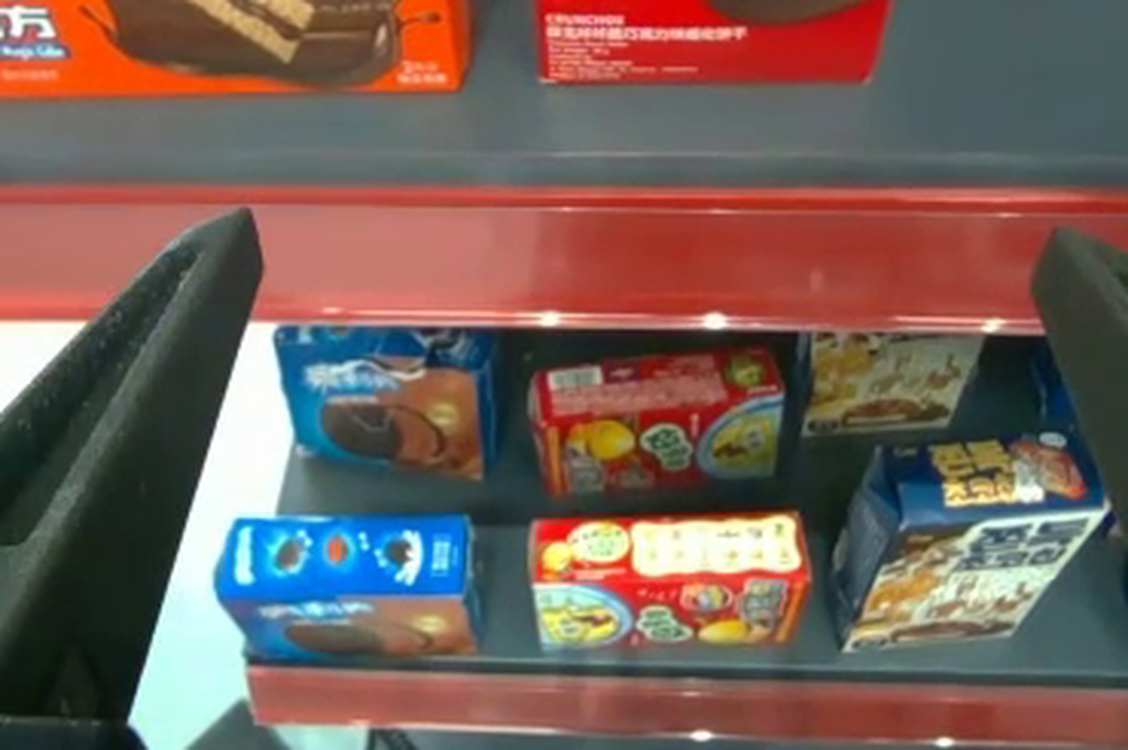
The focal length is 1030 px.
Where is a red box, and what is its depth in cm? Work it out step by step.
Location: (644, 577)
Edges: (535, 583), (809, 578)
Apparent size = √((809 - 535)² + (583 - 578)²) = 274 px
True size ≈ 14.0 cm
Distance = focal length · true size / apparent size = 1030 · 14.0 / 274 = 52.6 cm
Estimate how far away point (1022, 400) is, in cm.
66.0
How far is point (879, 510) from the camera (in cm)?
48.5
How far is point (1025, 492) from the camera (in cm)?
46.5
